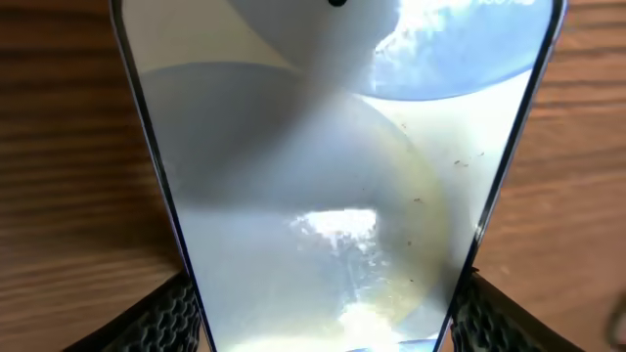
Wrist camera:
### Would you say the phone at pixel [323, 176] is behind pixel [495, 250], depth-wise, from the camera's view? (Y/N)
N.

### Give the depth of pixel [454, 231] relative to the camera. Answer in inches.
Roughly 3.0 in.

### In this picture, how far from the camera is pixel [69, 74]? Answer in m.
Roughly 0.063 m.

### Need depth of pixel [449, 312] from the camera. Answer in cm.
Roughly 7.3 cm.

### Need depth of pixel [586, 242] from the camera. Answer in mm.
Roughly 142 mm.

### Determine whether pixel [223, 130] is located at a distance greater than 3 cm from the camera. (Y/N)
Y.

